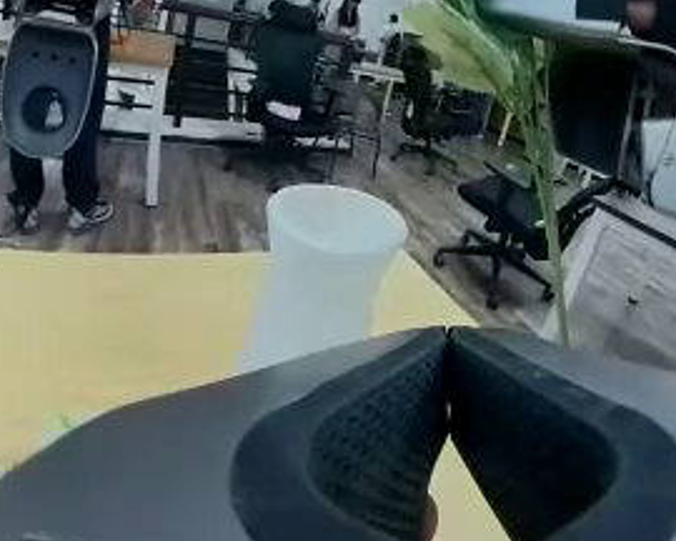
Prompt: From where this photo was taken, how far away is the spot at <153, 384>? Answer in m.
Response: Around 0.42 m

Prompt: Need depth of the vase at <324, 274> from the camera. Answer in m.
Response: Around 0.21 m

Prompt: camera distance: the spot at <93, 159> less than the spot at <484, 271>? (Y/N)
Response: Y

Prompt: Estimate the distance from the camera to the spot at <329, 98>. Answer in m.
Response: Around 2.64 m

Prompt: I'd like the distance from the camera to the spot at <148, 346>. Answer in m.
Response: Around 0.45 m

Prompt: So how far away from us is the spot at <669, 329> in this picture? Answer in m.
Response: Around 1.95 m

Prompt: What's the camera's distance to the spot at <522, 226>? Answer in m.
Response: Around 1.78 m

